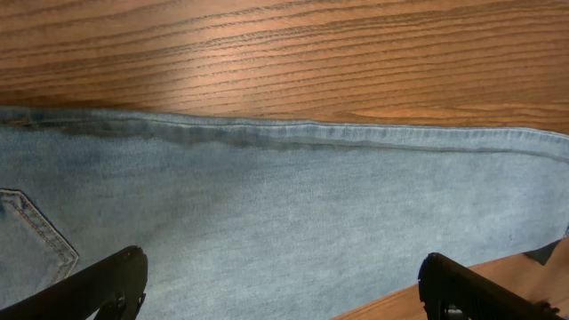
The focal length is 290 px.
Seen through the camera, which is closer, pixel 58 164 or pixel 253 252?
pixel 58 164

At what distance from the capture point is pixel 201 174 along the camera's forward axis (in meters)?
0.241

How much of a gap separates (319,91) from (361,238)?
171 millimetres

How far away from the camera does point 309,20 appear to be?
0.243 m

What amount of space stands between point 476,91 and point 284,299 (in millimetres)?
320

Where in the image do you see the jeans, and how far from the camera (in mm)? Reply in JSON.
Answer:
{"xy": [284, 213], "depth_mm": 279}

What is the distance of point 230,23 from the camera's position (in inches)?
8.70

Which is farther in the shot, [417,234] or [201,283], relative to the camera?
[417,234]

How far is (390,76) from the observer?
28.5 cm

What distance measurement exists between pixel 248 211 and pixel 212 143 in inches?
2.79

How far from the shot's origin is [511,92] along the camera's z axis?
1.164 ft

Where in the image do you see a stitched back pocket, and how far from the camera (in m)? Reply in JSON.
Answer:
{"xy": [36, 232], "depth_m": 0.208}

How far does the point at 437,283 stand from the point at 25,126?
0.250 m

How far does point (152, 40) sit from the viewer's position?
0.205 meters

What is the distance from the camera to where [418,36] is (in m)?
0.285

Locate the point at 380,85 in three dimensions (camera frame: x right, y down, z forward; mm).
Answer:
(93, -74, 283)

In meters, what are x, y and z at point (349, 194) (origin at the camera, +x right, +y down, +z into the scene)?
(0.067, 0.034, 0.301)

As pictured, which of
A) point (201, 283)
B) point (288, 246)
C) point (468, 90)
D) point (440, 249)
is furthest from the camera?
point (440, 249)

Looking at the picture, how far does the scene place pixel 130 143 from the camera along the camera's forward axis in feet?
0.707
